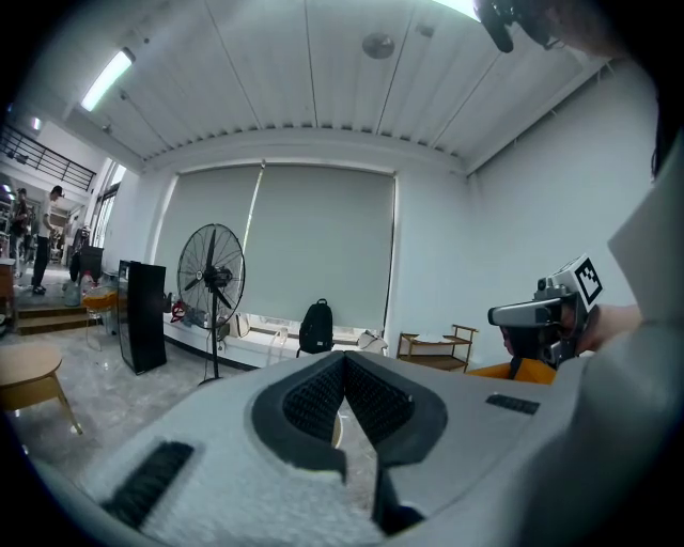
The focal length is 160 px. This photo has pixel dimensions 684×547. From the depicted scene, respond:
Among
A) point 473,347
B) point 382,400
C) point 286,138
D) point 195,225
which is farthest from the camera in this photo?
point 195,225

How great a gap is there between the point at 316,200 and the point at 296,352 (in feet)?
5.632

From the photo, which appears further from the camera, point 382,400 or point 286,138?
point 286,138

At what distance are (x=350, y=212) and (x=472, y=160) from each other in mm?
1813

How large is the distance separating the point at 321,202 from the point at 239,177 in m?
1.271

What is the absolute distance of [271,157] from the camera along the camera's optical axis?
1.752 metres

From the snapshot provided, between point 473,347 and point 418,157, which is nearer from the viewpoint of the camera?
point 473,347

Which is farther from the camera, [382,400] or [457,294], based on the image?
[457,294]

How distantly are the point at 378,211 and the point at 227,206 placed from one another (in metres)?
1.991

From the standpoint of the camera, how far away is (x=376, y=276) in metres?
1.798

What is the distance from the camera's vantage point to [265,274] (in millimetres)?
1751

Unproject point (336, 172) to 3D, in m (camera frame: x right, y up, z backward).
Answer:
(-0.071, 1.271, -1.873)

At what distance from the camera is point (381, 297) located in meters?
1.788

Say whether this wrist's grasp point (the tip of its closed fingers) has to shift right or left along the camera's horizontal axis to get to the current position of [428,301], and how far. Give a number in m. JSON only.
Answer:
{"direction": "right", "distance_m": 0.915}

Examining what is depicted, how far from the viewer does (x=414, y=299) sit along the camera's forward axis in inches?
62.46

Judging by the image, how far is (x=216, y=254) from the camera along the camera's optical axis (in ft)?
3.382

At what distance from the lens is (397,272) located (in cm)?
166.2

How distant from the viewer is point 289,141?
5.302ft

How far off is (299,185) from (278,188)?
0.280 meters

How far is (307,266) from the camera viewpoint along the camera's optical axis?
1766 millimetres

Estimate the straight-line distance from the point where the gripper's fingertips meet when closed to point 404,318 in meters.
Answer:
1.646

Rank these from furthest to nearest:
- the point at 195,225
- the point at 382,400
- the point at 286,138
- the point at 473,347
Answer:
the point at 195,225, the point at 286,138, the point at 473,347, the point at 382,400

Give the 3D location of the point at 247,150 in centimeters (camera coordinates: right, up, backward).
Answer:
(-128.0, 165.6, -169.6)

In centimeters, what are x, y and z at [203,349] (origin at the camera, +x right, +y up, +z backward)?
(-164.8, -93.8, -146.1)

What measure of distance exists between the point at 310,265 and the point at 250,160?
5.653 ft

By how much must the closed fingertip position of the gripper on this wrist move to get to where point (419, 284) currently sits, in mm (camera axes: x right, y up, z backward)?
(814, -86, -1494)

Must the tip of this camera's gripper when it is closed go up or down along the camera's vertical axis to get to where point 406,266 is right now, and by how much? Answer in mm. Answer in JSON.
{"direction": "up", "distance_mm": 106}
